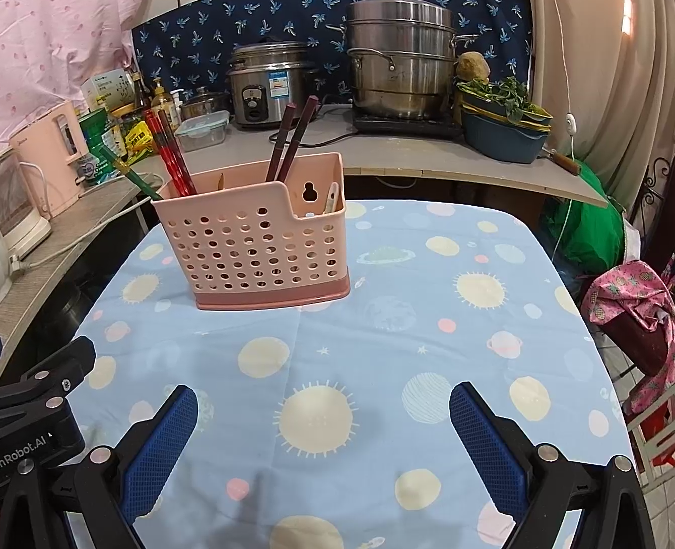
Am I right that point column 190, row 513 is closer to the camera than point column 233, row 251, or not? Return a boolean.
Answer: True
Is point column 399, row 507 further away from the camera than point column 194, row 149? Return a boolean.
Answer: False
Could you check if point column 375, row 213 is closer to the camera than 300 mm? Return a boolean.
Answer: False
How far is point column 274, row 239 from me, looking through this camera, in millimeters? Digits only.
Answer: 288
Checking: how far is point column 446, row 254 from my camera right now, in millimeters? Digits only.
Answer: 398
